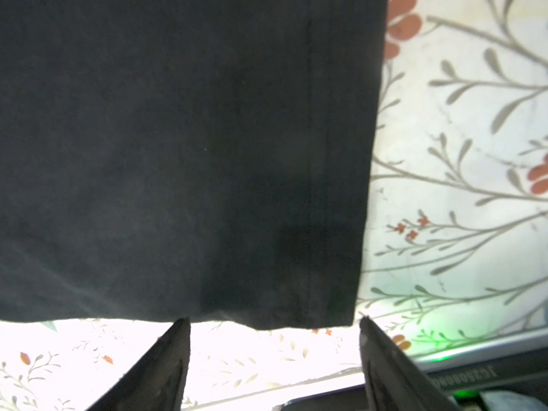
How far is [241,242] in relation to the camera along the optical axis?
0.340 feet

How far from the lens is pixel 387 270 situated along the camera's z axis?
102 mm

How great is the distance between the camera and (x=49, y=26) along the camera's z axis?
0.080 m

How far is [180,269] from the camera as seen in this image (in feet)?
0.365

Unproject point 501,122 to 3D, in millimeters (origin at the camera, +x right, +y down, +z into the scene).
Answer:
(78, -27, 78)

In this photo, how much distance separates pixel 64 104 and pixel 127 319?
10.2cm

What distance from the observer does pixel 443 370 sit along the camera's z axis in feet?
0.385

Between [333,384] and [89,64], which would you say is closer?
[89,64]

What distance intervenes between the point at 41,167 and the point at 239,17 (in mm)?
99

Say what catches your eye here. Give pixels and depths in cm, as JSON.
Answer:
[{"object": "hem", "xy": [311, 320], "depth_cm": 11.4}]

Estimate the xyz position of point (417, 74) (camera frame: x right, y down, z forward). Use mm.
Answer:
(48, -41, 76)

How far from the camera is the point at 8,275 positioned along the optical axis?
0.120m

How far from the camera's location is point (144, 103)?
0.086 m

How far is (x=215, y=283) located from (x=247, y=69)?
88 mm

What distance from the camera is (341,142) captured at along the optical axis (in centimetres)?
8.5

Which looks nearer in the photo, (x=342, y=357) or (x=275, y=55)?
(x=275, y=55)

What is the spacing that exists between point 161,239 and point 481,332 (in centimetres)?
15.3
